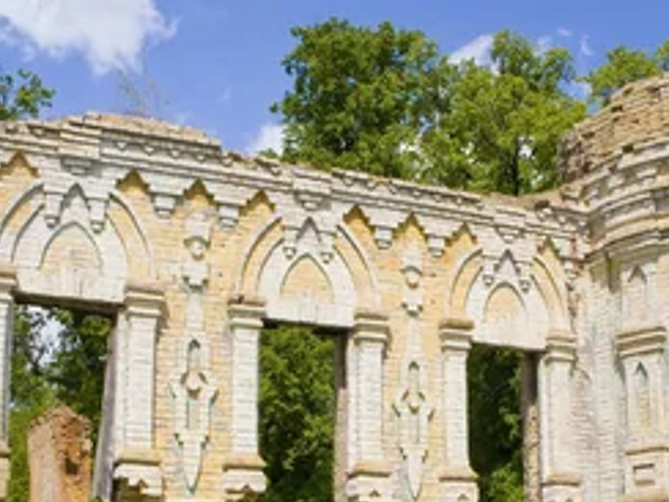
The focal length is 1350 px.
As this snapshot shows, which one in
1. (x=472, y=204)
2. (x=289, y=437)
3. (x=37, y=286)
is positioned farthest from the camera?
(x=289, y=437)

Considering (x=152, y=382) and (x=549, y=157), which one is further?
(x=549, y=157)

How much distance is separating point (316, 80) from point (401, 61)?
1955mm

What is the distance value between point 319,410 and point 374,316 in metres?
10.3

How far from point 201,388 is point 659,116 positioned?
6.26 meters

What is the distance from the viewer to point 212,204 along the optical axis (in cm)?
1429

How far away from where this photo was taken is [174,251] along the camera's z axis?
1395 cm

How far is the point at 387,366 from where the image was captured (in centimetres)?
1475

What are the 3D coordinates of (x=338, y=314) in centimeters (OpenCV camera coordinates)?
(5, 69, 1466)

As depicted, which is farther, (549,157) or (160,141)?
(549,157)

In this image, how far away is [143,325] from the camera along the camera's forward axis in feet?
44.2

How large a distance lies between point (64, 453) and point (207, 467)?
6188 mm

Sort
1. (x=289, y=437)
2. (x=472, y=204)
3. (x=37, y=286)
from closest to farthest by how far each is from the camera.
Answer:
(x=37, y=286)
(x=472, y=204)
(x=289, y=437)

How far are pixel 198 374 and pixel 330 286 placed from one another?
1.91m

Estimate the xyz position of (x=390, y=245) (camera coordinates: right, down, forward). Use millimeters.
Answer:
(632, -57, 15177)

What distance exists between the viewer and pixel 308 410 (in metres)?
24.6

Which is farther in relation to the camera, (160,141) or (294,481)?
(294,481)

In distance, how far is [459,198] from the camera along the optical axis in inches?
620

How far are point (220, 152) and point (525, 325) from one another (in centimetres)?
415

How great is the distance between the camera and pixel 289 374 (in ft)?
80.5

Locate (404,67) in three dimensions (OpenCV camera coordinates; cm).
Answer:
(149, -388, 2909)

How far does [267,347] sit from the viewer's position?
81.6 feet

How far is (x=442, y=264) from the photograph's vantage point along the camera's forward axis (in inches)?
608
